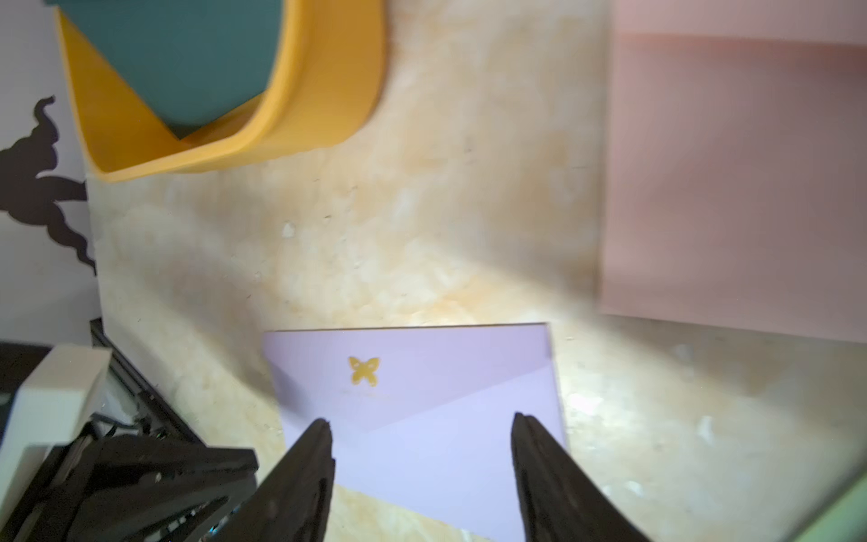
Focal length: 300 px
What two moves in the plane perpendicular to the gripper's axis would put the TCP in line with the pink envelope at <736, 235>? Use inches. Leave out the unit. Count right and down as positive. [4.1, -1.9]
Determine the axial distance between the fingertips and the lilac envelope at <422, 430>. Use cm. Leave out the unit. 5.7
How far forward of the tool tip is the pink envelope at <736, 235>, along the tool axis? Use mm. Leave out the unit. 32
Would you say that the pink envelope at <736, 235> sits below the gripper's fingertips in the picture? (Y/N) N
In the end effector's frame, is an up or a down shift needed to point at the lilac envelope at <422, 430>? down
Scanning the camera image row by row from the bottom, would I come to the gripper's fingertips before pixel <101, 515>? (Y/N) N
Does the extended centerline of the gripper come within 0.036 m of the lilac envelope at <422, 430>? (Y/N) N
